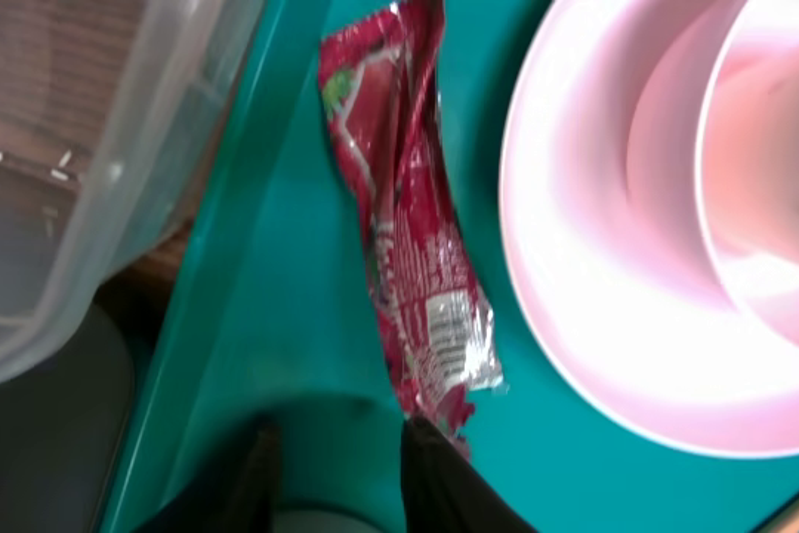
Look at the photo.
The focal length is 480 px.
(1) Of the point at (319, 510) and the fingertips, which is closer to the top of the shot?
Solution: the fingertips
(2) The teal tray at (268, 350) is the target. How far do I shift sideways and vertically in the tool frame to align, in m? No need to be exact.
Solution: left by 0.03, down by 0.03
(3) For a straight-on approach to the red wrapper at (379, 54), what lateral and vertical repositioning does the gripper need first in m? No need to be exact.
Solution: right by 0.01, up by 0.07
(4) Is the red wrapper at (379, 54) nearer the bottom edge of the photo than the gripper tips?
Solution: no
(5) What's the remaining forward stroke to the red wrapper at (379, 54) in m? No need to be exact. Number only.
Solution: 0.09
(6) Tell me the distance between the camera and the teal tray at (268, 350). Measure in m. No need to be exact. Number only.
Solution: 0.17
